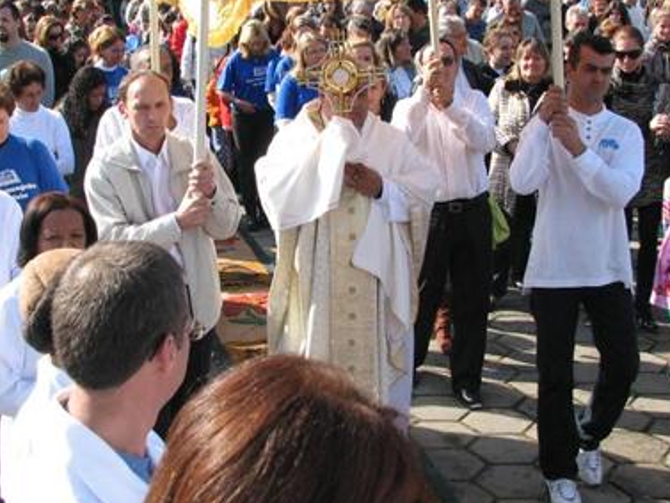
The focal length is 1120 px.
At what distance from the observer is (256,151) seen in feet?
31.8

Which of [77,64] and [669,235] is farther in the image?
[77,64]

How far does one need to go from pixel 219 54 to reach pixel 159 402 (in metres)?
9.69

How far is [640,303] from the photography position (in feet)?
23.8

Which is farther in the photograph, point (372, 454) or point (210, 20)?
point (210, 20)

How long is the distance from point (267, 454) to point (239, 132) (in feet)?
27.5

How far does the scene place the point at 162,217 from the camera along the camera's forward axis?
459cm

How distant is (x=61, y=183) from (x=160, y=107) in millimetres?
1168

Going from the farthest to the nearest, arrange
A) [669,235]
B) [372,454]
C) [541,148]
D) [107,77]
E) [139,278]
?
[107,77], [669,235], [541,148], [139,278], [372,454]

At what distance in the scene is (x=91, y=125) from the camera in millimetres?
7267

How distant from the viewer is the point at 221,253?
29.7ft

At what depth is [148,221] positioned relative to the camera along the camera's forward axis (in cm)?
467

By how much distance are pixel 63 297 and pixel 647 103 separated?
556 centimetres

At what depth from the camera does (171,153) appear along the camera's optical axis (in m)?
4.74

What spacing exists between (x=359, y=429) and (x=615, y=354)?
140 inches

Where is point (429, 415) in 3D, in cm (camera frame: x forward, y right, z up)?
(587, 49, -85)

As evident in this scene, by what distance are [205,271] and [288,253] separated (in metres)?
0.39

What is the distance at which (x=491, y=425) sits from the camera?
226 inches

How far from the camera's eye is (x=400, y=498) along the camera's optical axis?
1417 mm

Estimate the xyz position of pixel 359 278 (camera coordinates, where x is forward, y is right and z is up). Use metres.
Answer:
(4.87, 0.11, -0.12)

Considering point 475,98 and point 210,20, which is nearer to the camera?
point 210,20

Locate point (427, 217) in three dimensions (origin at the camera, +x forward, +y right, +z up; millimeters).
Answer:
(5074, 419, 154)

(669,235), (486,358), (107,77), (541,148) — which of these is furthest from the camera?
(107,77)
